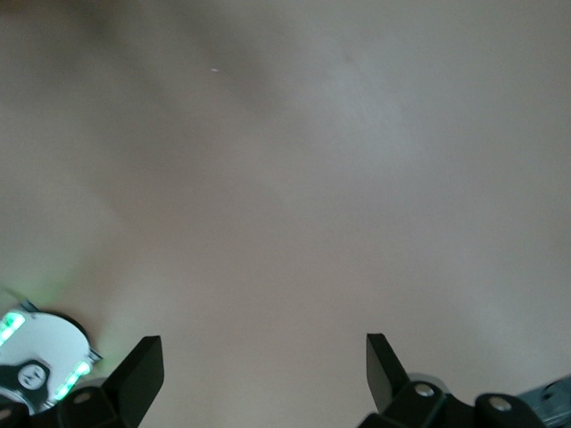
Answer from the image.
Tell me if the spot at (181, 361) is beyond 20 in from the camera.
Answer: Yes.
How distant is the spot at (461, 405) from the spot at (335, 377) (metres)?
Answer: About 0.662 m.
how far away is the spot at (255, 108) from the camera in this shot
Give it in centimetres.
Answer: About 47.4 cm.
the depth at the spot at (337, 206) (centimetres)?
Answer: About 53.6 cm.
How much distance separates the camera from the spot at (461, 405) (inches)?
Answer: About 4.1 in.
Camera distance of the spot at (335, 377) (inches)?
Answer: About 27.8 in.
